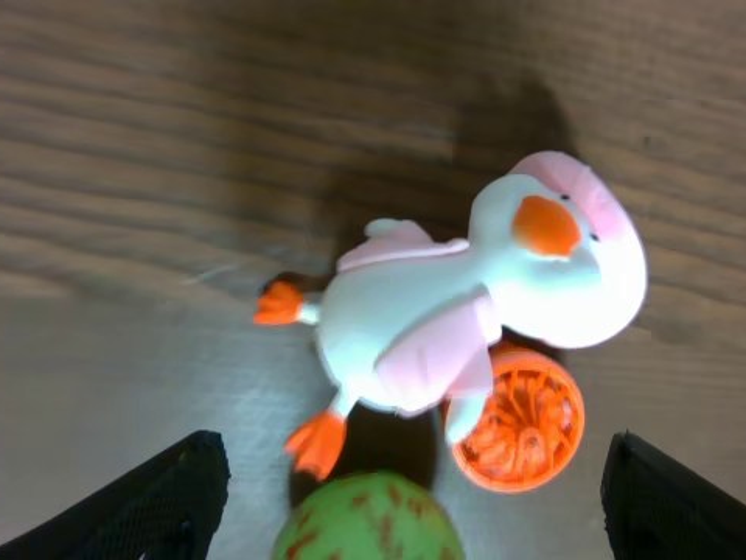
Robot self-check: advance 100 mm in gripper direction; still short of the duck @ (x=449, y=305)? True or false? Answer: False.
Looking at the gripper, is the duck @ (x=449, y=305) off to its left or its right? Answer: Right.
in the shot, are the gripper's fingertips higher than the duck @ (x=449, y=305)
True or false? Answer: False.
